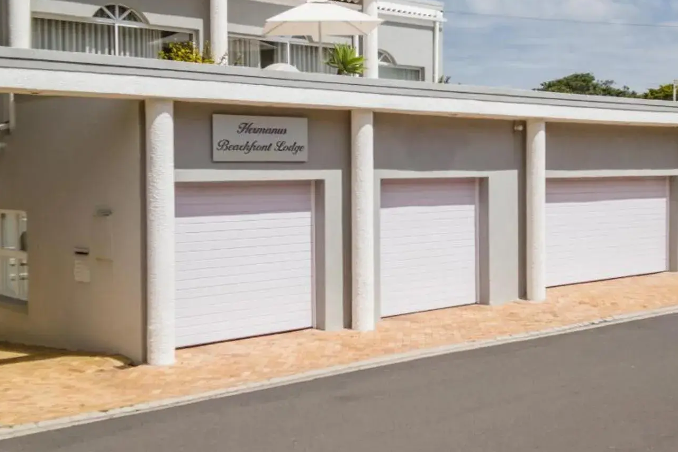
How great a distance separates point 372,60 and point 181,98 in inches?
354

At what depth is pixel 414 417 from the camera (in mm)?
9570

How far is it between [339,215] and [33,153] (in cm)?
472

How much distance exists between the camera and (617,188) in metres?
20.4

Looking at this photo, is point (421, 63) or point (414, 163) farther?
point (421, 63)

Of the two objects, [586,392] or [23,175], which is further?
[23,175]

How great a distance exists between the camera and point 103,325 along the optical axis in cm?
1362

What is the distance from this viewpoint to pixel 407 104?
1511cm

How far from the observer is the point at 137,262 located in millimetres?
12783

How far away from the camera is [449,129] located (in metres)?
16.4

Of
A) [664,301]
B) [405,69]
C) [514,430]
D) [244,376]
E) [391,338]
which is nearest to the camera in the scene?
[514,430]

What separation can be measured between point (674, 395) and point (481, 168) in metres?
7.49

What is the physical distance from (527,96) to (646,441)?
9608mm

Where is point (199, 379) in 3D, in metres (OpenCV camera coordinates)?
(-1.65, 1.82, 11.76)

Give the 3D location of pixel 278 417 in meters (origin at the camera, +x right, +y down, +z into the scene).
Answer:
(-0.59, 1.89, 9.81)

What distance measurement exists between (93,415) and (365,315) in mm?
5546

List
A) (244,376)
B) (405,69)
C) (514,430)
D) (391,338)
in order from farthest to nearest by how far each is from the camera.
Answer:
1. (405,69)
2. (391,338)
3. (244,376)
4. (514,430)

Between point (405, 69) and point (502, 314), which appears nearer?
point (502, 314)

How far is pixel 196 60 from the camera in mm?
16508

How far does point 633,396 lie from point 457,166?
708cm

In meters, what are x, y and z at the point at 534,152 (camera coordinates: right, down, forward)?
(3.55, -1.33, 17.58)

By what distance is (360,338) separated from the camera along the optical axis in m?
14.2

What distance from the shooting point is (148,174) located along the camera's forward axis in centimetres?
1252
